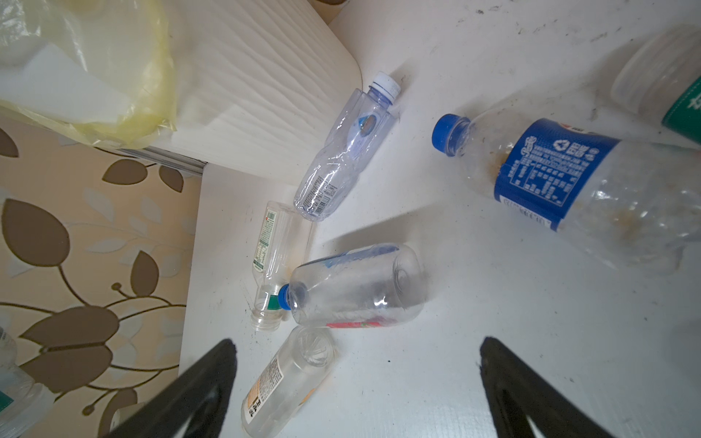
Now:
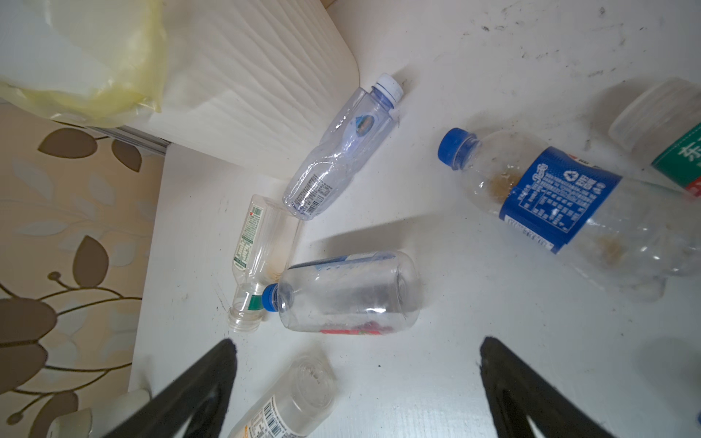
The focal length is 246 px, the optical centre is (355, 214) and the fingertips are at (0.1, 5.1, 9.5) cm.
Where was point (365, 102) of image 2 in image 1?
[366, 102]
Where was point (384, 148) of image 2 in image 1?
[386, 145]
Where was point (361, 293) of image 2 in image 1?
[362, 286]
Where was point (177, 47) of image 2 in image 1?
[186, 72]
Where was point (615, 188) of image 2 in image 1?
[611, 153]
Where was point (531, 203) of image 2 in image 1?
[521, 179]
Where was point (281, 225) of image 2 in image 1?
[295, 228]
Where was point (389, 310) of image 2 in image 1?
[389, 303]
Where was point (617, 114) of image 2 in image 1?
[617, 74]
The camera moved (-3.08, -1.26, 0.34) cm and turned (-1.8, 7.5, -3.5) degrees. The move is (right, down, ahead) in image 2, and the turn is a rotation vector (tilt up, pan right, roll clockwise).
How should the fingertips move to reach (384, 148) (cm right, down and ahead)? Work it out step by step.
Same point in image 1: (386, 145)
Lens distortion: small
With the camera's turn undone = (386, 145) rotated by (1.8, -7.5, 3.5) degrees = (358, 138)
Disparity in x = 358 - 384 = -26 px
Pixels from centre = 358 - 355 = 3 px
Depth = (focal length * move right - pixels from centre * move ahead) / disparity = (246 * (-3.08) - 3 * 0.34) / (-26) = (-757.68 - 1.02) / (-26) = -758.7 / (-26) = 29.2 cm
Right of the camera: about 3.4 cm
Down from the camera: about -7.3 cm
From the fingertips = (right, down, depth) - fingertips = (3.4, -7.3, 29.2) - (0.1, 5.1, 9.5) = (3.3, -12.4, 19.7) cm
Is that point where the fingertips would close? no
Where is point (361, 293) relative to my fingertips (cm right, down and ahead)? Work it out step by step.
Same point in image 1: (362, 286)
Lens distortion: small
With the camera's turn undone = (362, 286) rotated by (1.8, -7.5, 3.5) degrees = (326, 277)
Disparity in x = 326 - 361 = -35 px
Pixels from centre = 326 - 355 = -29 px
Depth = (focal length * move right - pixels from centre * move ahead) / disparity = (246 * (-3.08) - (-29) * 0.34) / (-35) = (-757.68 - (-9.86)) / (-35) = -747.82 / (-35) = 21.4 cm
Right of the camera: about 0.5 cm
Down from the camera: about 6.4 cm
From the fingertips = (right, down, depth) - fingertips = (0.5, 6.4, 21.4) - (0.1, 5.1, 9.5) = (0.4, 1.3, 11.9) cm
Is that point where the fingertips would close? no
